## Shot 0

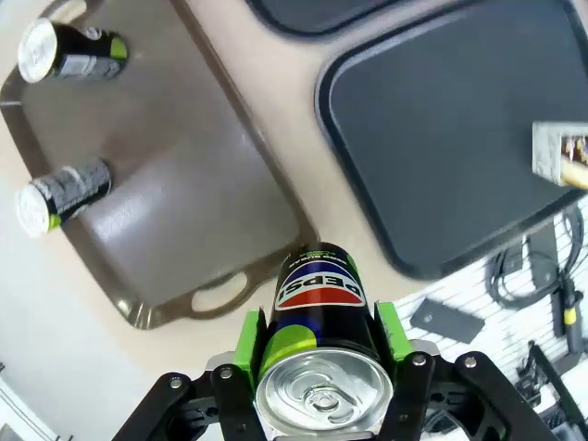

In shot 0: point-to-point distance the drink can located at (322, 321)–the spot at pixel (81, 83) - 34.1 cm.
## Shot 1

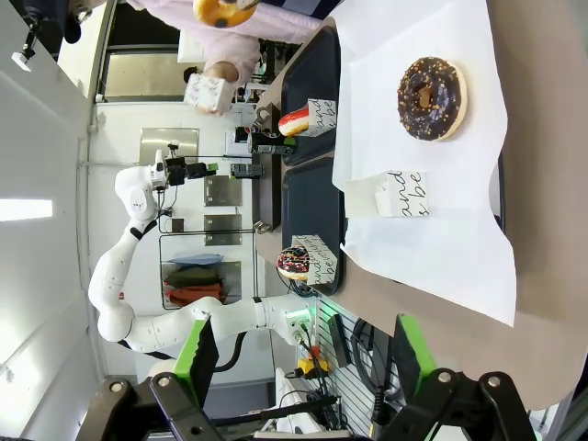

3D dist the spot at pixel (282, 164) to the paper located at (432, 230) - 60.4 cm.
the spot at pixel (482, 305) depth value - 26.2 cm.
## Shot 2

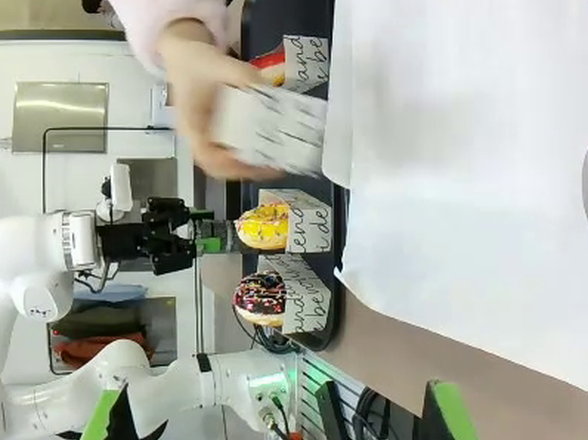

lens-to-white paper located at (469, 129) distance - 35.4 cm.
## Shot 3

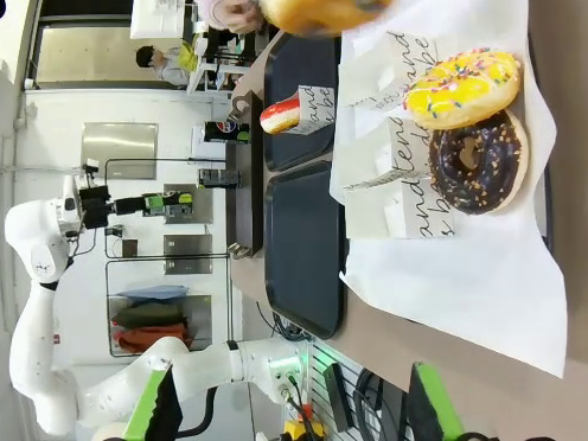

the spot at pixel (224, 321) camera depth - 395.1 cm.
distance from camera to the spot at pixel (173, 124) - 367.9 cm.
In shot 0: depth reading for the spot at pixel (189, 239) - 35.8 cm.
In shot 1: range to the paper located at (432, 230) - 34.3 cm.
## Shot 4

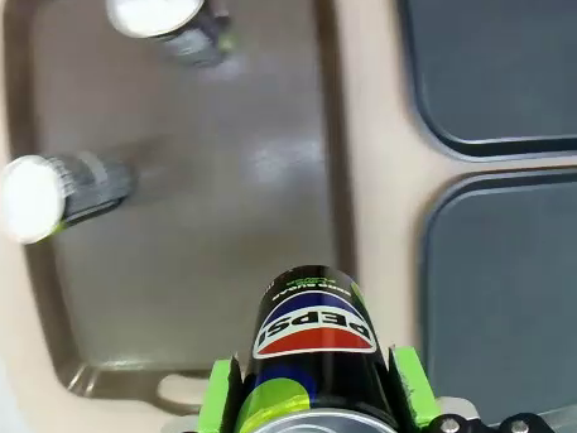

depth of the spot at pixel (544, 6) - 29.9 cm.
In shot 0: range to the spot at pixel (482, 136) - 32.4 cm.
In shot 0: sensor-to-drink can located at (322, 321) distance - 12.1 cm.
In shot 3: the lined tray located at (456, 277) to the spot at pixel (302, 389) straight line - 77.6 cm.
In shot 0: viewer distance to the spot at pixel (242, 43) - 28.8 cm.
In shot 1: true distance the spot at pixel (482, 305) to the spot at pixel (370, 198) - 20.5 cm.
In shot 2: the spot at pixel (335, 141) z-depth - 48.1 cm.
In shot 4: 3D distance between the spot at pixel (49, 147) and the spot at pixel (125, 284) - 12.7 cm.
